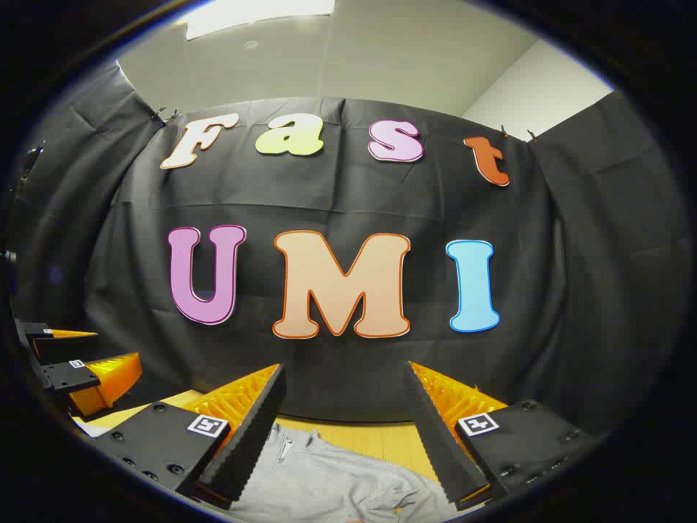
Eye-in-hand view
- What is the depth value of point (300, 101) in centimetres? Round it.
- 75 cm.
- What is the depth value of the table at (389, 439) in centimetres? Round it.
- 45 cm.
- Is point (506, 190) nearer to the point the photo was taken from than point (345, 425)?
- Nope.
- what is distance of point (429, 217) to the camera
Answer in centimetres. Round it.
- 69 cm.
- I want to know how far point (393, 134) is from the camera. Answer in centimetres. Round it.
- 78 cm.
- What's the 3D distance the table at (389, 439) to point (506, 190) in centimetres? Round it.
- 106 cm.
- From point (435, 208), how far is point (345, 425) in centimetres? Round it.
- 83 cm.
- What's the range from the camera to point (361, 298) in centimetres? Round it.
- 63 cm.
